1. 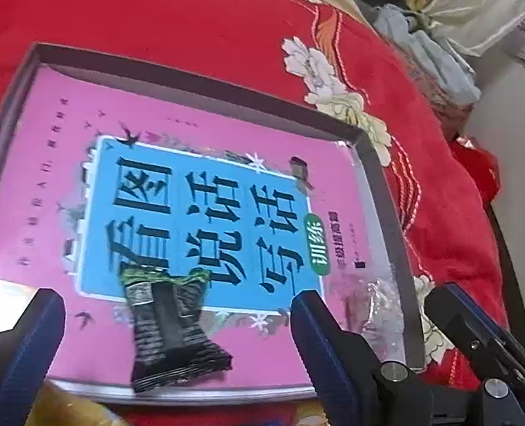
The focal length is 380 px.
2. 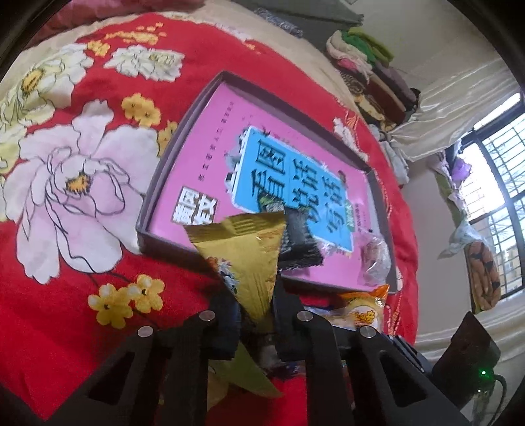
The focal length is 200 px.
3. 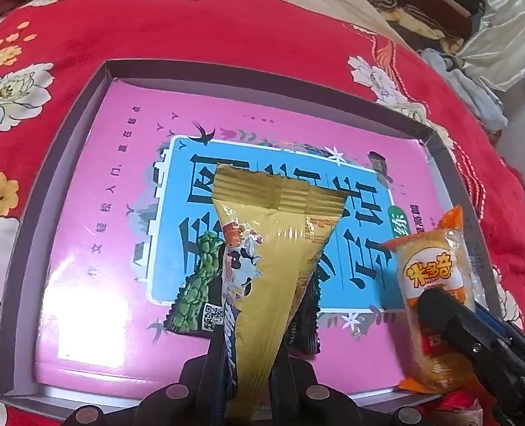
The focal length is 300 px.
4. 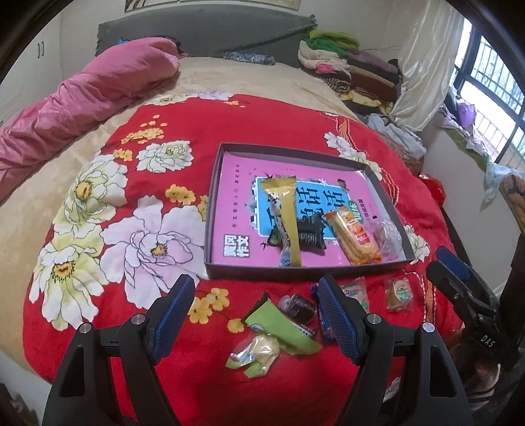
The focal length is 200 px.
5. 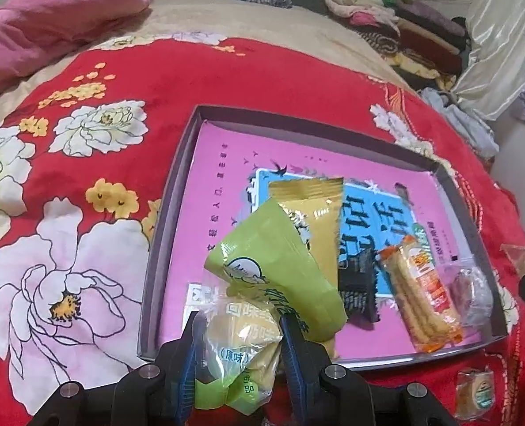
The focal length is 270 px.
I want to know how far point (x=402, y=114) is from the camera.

0.458 metres

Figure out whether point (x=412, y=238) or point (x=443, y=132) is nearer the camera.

Point (x=412, y=238)

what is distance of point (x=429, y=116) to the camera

0.498 metres

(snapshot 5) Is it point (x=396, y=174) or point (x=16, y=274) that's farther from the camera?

Point (x=396, y=174)

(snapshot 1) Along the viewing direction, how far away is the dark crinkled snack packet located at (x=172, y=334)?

0.176 metres

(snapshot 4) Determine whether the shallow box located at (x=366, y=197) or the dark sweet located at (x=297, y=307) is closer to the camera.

The dark sweet

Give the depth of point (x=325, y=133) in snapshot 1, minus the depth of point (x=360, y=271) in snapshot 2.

0.116 metres

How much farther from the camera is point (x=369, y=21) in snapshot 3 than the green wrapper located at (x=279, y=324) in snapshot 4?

0.428 metres

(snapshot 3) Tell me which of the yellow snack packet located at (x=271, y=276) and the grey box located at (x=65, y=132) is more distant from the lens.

The grey box

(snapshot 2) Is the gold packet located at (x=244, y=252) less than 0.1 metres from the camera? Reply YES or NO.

YES

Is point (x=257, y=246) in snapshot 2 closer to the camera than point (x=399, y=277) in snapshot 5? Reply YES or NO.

YES

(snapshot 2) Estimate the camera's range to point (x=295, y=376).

0.138 metres

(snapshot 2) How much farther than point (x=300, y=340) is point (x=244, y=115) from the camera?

0.167 metres

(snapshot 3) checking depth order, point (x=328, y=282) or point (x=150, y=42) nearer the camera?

Point (x=328, y=282)

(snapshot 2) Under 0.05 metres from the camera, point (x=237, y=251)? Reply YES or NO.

NO

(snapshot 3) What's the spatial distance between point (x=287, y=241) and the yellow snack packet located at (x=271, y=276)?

0.011 metres

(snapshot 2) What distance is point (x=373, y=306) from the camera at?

0.154 metres

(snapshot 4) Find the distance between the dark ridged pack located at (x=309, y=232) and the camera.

0.246 metres

